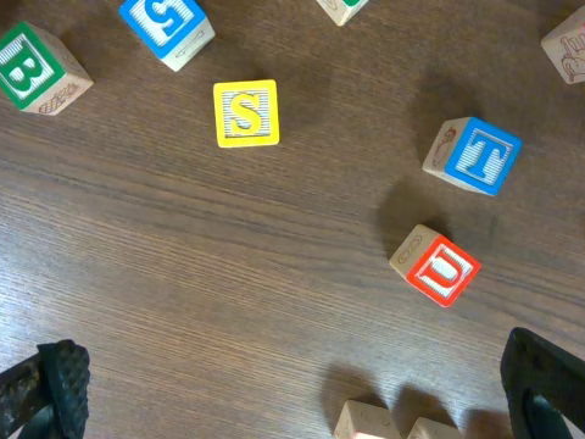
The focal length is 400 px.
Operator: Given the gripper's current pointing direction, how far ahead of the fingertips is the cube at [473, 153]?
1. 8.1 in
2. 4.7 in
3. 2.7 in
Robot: 2
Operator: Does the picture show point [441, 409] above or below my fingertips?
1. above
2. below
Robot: 2
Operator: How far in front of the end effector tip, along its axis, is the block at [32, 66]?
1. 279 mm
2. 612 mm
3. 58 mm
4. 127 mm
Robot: 4
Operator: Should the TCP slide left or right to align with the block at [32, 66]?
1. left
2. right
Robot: 1
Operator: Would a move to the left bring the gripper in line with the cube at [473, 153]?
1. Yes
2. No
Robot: 2
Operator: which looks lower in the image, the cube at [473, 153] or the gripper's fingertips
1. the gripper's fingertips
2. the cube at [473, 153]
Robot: 1
